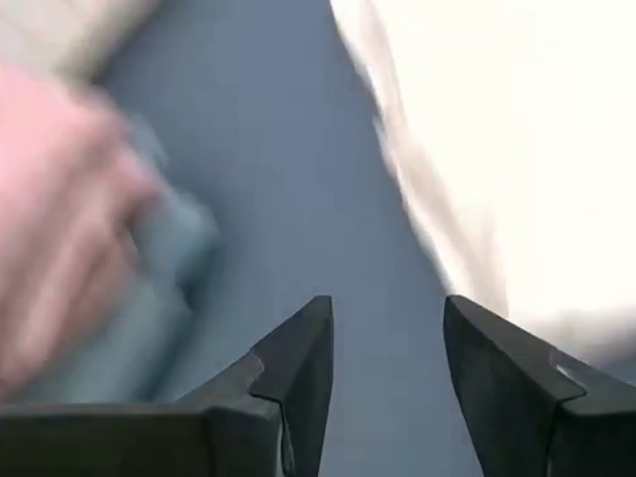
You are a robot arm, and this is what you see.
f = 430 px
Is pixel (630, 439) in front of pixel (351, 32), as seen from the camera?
yes
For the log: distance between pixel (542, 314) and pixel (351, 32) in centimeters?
19.8 cm
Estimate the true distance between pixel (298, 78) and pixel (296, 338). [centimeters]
22.7 cm
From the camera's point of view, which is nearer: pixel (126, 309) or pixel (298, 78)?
pixel (126, 309)
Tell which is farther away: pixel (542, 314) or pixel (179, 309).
pixel (179, 309)
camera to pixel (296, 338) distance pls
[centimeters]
8.1 cm
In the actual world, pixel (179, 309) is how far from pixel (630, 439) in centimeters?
20.6 cm
